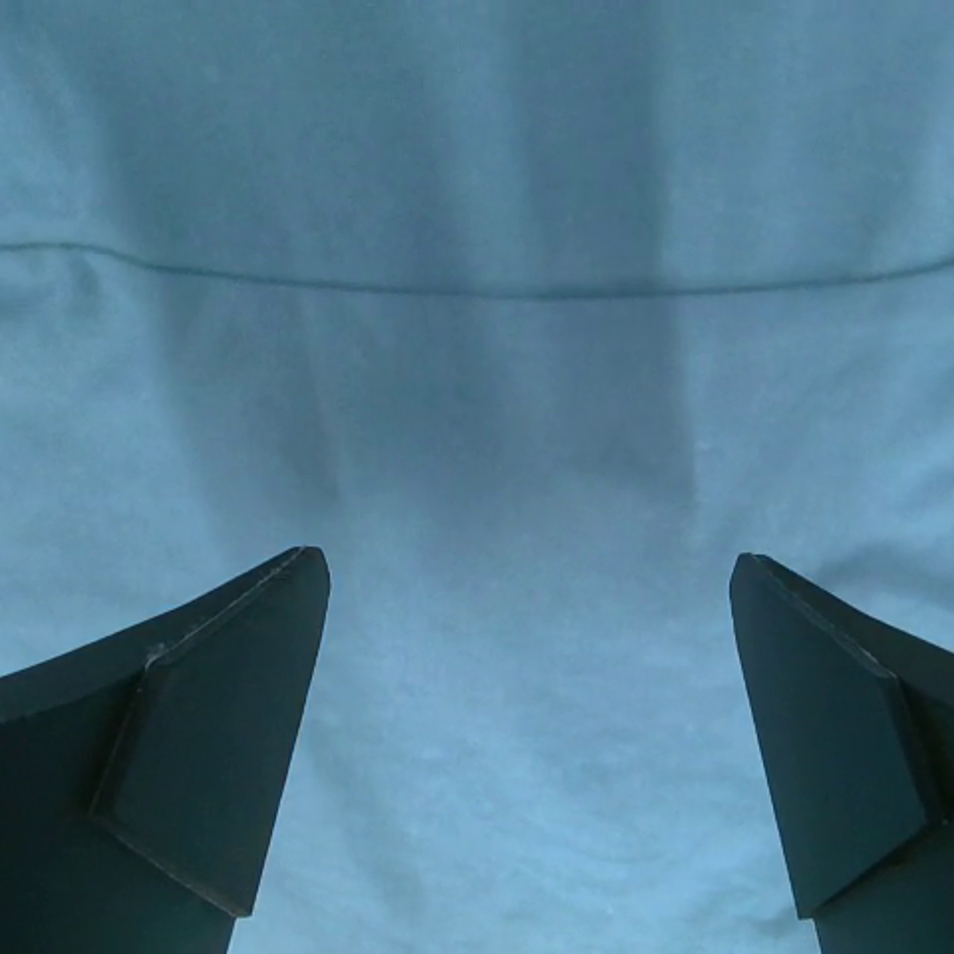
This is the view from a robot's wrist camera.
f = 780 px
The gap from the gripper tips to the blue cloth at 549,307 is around 5.1 cm.
